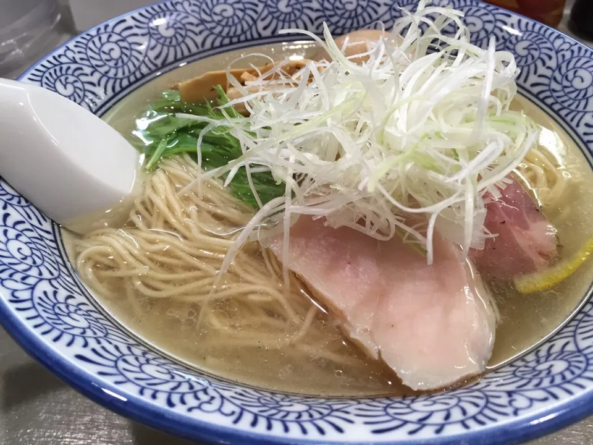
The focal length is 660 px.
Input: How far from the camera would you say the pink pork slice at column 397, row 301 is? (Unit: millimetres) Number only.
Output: 210
